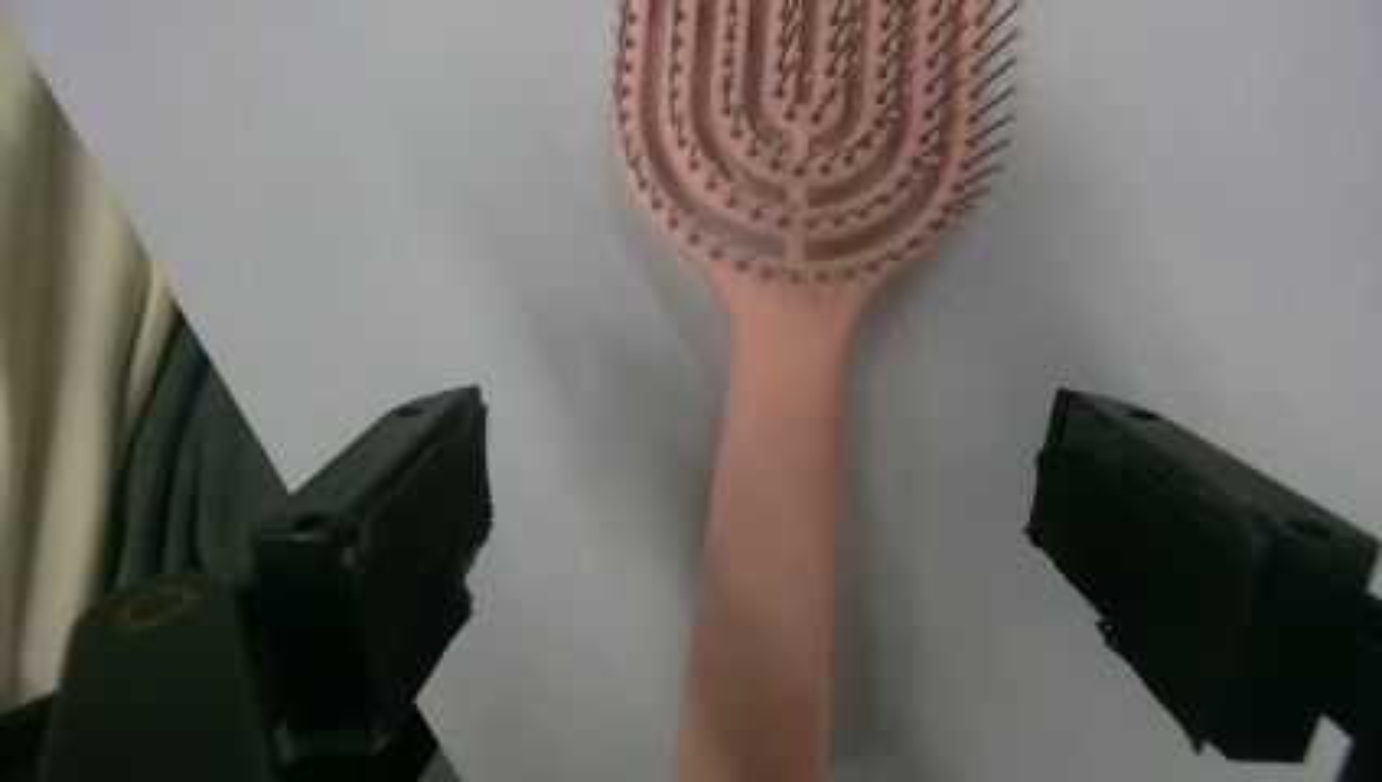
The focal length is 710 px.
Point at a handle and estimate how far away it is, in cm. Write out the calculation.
Pixel: (780, 539)
Edges: (707, 525), (837, 534)
Apparent size = sqrt((837 - 707)**2 + (534 - 525)**2) = 130 px
Physical size ~ 2.4 cm
Depth = focal length * physical size / apparent size = 710 * 2.4 / 130 = 13.1 cm
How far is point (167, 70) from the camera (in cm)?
14.4
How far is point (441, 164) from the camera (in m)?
0.145
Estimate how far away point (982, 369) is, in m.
0.147
